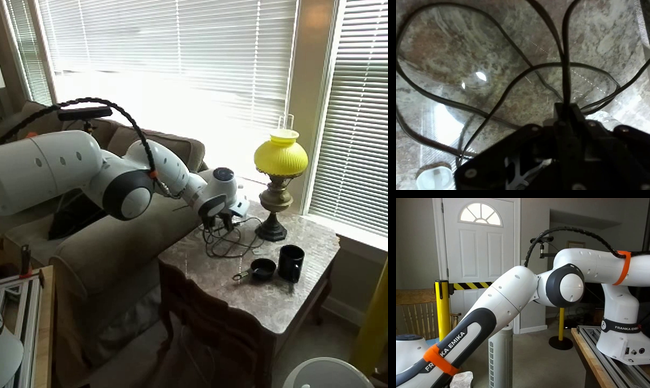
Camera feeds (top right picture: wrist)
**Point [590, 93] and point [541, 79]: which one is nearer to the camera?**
point [541, 79]

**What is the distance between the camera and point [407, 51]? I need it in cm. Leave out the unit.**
14.8

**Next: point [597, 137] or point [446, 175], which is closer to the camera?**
point [597, 137]

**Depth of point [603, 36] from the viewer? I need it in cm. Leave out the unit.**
21.1

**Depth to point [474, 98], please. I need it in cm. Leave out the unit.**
18.9

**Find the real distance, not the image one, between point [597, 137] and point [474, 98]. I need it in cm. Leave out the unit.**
12.2

